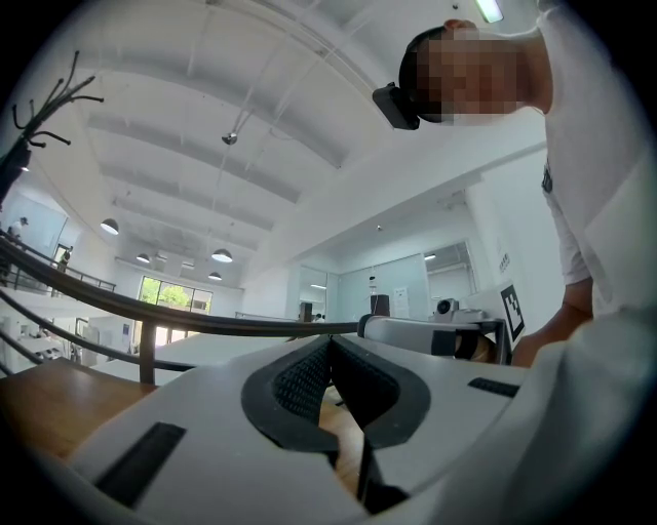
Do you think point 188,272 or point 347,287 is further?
point 188,272

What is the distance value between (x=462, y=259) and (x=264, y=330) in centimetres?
495.8

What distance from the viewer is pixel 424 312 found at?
10.292 ft

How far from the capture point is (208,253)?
6368mm

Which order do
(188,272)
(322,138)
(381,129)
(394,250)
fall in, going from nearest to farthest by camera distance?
1. (381,129)
2. (322,138)
3. (394,250)
4. (188,272)

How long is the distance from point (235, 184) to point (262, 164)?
3.420 ft

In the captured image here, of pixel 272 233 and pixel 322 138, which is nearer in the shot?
pixel 322 138

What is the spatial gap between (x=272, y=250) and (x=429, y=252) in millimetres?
4498

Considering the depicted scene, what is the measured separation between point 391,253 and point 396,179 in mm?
2539

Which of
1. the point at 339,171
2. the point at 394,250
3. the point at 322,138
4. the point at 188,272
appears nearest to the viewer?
the point at 322,138

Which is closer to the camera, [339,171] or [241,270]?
[339,171]

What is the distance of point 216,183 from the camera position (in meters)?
3.360

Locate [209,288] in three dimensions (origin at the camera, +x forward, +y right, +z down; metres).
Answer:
(6.466, -5.900, 1.307)

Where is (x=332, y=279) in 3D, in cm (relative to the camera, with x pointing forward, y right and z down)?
(528.6, 6.7, 59.5)

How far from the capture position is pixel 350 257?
514.5 cm

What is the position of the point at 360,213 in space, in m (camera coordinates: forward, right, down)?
(2.264, 0.464, -0.733)

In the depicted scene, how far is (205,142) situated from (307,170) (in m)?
2.401

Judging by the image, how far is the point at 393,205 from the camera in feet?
6.086

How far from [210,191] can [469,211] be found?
6835 mm

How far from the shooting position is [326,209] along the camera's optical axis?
9.802 ft

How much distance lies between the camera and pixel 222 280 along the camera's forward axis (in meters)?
6.827

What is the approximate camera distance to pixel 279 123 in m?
2.100

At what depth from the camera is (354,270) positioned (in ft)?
16.109
